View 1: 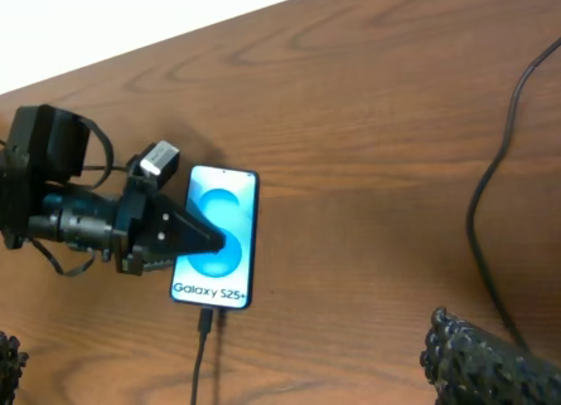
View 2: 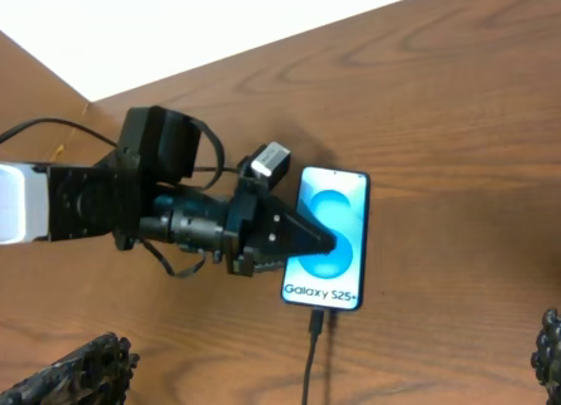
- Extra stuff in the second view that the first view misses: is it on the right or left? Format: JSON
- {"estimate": "left"}
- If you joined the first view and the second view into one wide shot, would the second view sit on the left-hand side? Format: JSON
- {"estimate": "yes"}
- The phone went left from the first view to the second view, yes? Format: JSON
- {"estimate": "no"}
